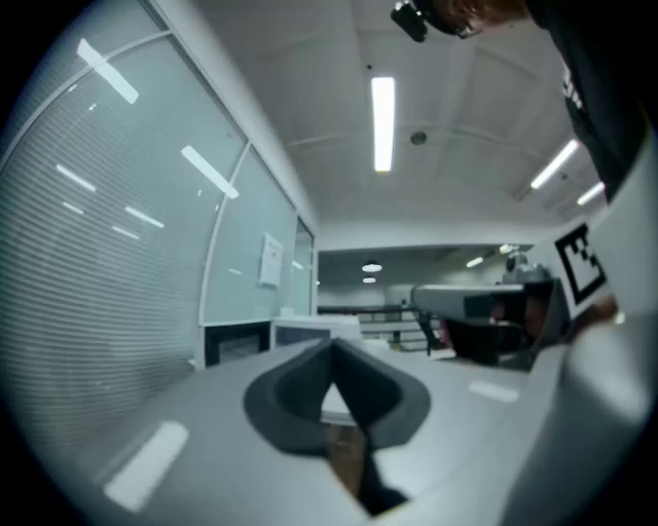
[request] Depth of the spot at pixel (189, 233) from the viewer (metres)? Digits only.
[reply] 0.657
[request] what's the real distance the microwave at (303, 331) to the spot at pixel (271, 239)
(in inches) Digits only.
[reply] 37.5
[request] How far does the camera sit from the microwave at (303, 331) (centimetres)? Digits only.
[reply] 89.4
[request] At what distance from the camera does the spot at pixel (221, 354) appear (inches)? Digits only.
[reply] 16.6
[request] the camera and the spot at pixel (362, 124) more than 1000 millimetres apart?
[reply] Yes.
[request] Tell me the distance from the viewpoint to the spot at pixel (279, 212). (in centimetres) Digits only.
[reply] 161.7
